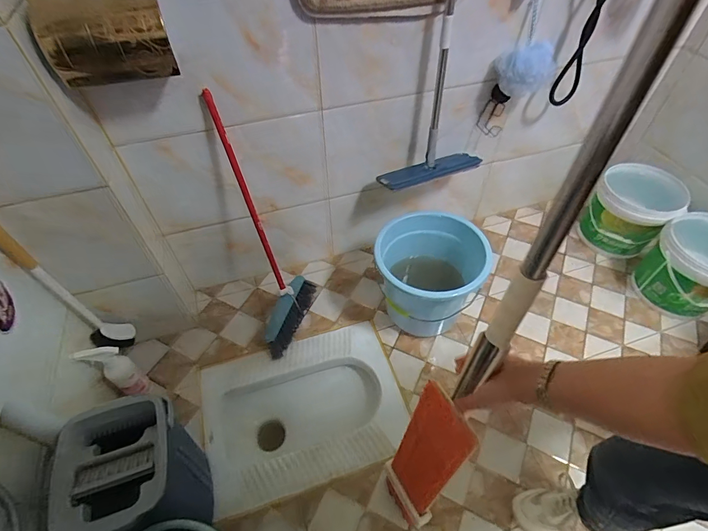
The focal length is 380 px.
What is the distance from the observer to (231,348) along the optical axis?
1190 millimetres

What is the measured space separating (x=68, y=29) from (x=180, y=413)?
89.5 centimetres

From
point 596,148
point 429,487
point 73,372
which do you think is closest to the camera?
point 596,148

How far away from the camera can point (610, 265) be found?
1.352 m

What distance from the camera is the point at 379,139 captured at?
1106 mm

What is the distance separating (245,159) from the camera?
1.015 m

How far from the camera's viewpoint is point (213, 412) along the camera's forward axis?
42.94 inches

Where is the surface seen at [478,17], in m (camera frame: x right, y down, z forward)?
(0.303, -0.605, 0.922)

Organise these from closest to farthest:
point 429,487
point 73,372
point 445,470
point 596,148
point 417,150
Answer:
1. point 596,148
2. point 445,470
3. point 429,487
4. point 73,372
5. point 417,150

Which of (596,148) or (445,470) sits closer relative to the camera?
(596,148)

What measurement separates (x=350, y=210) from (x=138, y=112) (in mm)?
658

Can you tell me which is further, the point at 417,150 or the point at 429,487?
the point at 417,150

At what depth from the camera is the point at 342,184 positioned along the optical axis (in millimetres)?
1179

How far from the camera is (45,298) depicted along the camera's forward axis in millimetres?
937

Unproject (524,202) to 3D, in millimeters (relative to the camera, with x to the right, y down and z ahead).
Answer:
(697, -257, 1544)

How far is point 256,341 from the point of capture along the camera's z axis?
1201 millimetres

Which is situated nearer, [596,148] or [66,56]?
[596,148]

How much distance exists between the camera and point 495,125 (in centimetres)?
115.8

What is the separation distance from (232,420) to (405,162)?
3.095 feet

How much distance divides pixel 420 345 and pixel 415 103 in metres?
0.715

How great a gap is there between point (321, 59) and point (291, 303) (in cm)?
68.2

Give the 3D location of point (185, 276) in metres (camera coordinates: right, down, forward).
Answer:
(-0.549, 0.036, 1.234)

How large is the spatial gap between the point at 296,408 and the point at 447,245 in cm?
69.9
